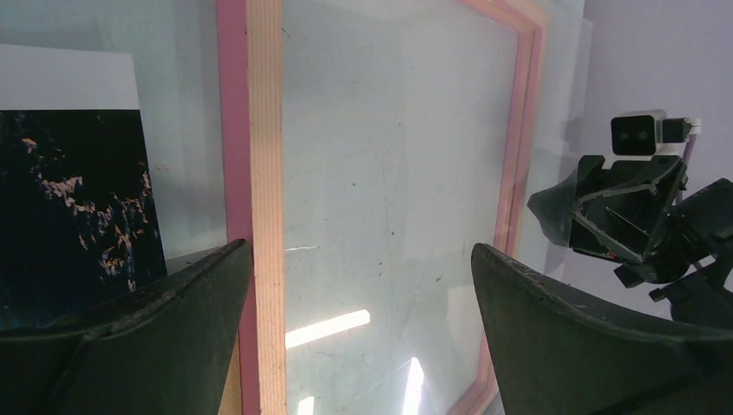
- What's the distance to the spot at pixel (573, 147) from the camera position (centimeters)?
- 60.6 centimeters
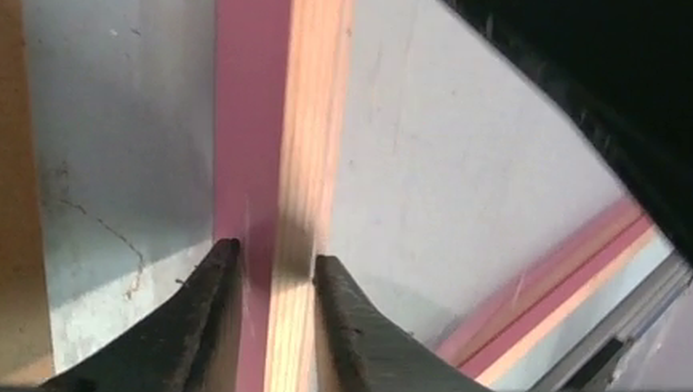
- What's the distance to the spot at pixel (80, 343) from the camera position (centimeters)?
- 13.9 centimeters
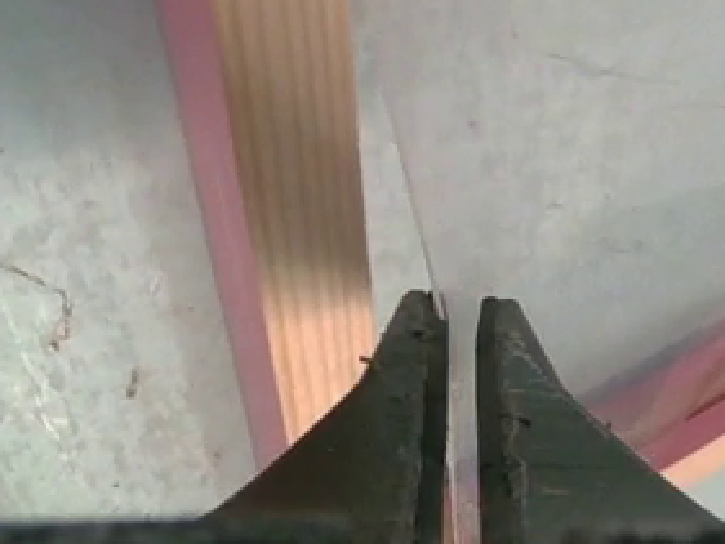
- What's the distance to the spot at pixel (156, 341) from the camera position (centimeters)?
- 16.7 centimeters
